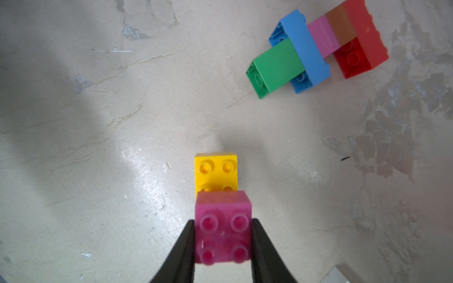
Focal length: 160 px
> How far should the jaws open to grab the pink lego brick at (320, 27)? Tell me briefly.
The pink lego brick at (320, 27): about 2 cm.
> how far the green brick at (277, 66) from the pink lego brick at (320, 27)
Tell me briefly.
About 5 cm.
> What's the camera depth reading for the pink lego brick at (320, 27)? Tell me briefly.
About 15 cm.
